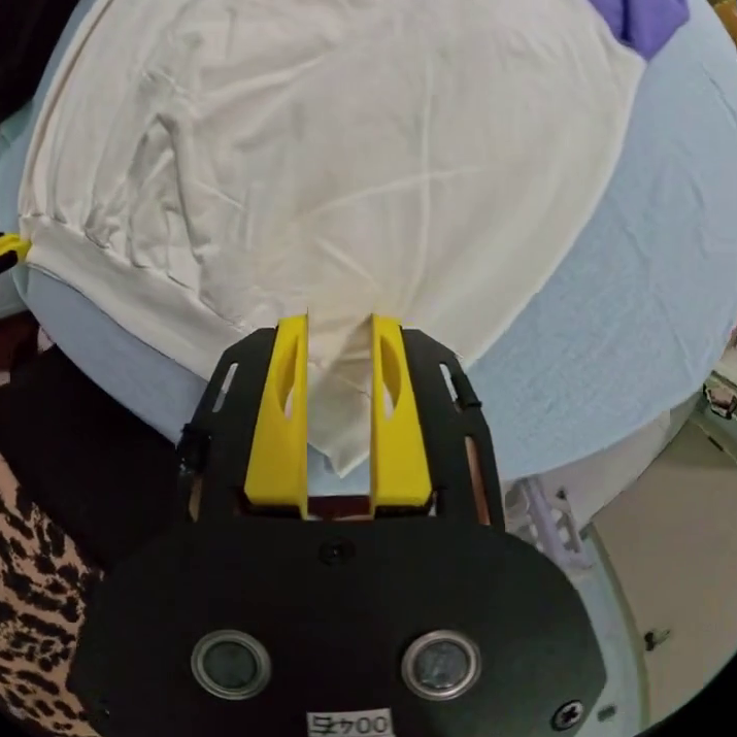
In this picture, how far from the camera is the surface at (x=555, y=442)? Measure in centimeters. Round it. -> Close to 27 centimeters.
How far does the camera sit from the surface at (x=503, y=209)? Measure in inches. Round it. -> The surface at (x=503, y=209) sits about 7 inches away.
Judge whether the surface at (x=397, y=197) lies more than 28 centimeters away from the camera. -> no
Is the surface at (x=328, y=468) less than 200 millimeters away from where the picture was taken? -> no
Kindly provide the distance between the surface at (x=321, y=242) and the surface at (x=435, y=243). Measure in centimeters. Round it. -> Close to 9 centimeters.
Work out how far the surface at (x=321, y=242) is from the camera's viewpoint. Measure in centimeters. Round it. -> Close to 20 centimeters.
